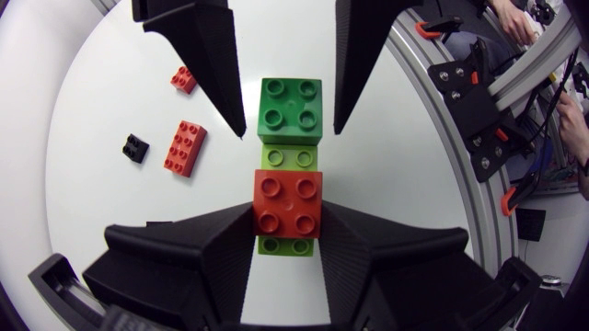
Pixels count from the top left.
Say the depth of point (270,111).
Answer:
Estimated at 10.4 cm.
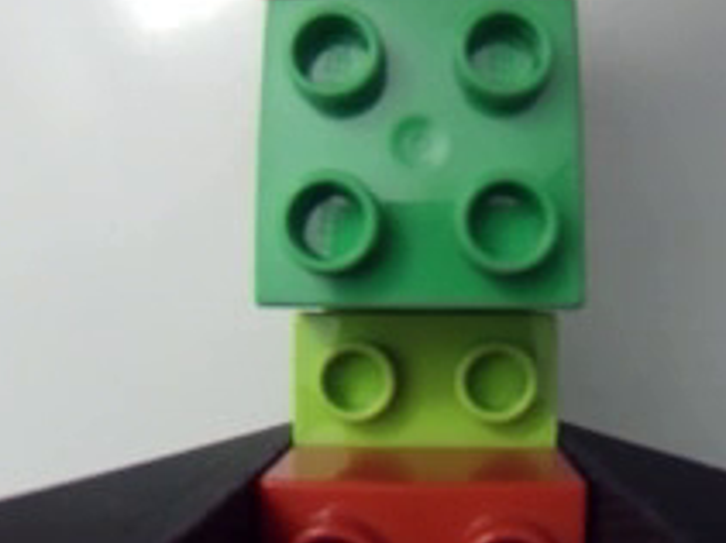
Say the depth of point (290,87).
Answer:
Estimated at 7.7 cm.
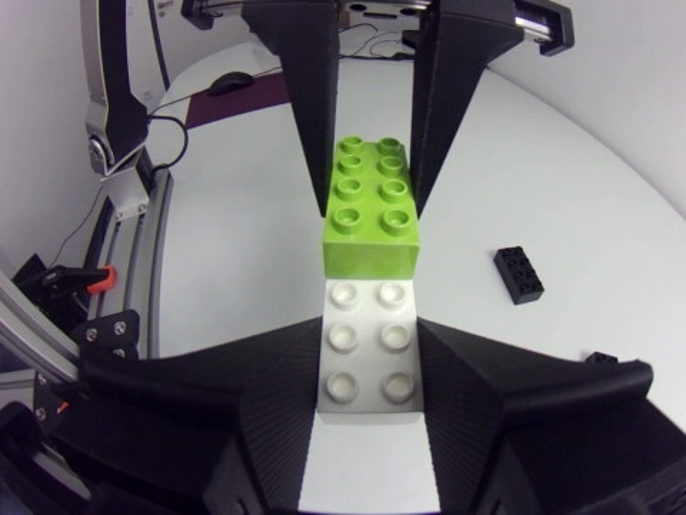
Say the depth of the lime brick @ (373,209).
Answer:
Estimated at 11.8 cm.
